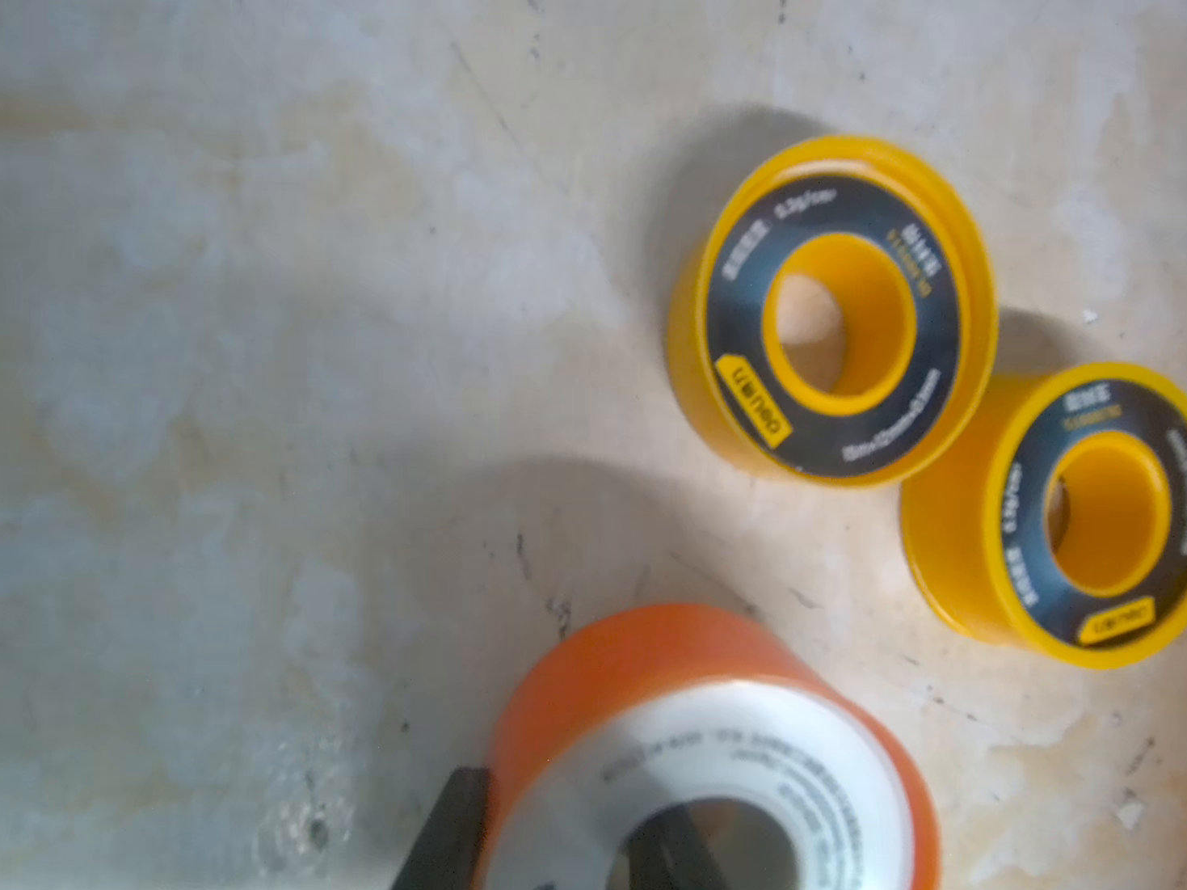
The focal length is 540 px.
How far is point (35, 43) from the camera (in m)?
0.090
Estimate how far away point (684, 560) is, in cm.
10.8
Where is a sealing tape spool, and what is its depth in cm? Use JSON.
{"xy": [1084, 580], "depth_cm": 10.8}
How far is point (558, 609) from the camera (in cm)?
10.5
